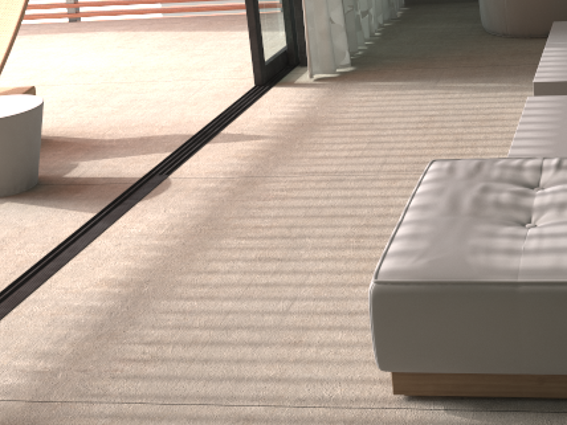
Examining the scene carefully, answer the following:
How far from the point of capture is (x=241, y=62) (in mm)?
7876

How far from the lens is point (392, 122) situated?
19.7ft

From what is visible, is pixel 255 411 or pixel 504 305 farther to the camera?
pixel 255 411

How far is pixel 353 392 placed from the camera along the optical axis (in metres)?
3.44

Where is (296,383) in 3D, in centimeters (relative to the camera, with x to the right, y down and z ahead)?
(4, 49, 353)

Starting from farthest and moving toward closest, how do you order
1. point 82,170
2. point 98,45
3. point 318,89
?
point 98,45 > point 318,89 > point 82,170

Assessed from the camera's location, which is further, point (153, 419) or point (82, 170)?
point (82, 170)

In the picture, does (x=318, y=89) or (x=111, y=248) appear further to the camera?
(x=318, y=89)

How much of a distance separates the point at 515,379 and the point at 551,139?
1628 mm

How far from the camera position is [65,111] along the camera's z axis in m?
7.10

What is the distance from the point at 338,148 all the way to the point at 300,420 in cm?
252

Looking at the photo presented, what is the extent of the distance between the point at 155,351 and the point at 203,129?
262cm

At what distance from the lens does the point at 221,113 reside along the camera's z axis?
21.6 feet

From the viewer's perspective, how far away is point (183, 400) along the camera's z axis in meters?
3.53

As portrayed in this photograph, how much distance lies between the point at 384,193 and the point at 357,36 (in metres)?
3.01

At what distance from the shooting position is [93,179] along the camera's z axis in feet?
18.9

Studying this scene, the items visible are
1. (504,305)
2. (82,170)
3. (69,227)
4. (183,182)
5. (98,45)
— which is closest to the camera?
(504,305)

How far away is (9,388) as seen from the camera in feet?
12.3

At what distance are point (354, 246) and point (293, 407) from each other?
1170mm

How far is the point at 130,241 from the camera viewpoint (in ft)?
15.8

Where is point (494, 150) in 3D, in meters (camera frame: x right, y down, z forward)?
(0.98, -0.28, 5.38)

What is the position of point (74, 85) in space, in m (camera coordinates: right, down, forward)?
(-1.35, -0.83, 7.77)

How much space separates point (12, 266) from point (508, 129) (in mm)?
2400
